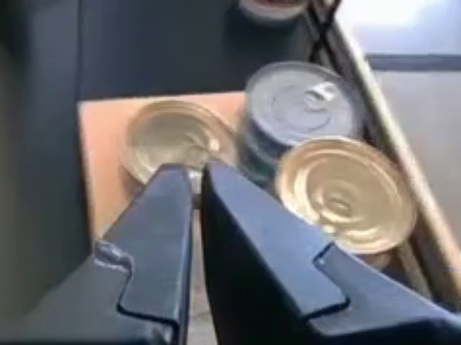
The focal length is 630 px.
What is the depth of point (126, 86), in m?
0.610
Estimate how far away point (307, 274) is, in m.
0.067
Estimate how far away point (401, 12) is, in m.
2.017
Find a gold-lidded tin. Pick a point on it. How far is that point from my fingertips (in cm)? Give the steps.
Where the fingertips would meet: pixel (207, 197), depth ≈ 10.9 cm
Gold-lidded tin: pixel (339, 187), depth ≈ 39.6 cm
Ahead = object depth − fingertip depth = 39.6 − 10.9 = 28.7 cm
Right of the fingertips ≈ 11.2 cm
Down from the fingertips ≈ 4.3 cm
Total distance = √(ahead² + right² + down²) = √(28.7² + 11.2² + 4.3²) = 31.1 cm
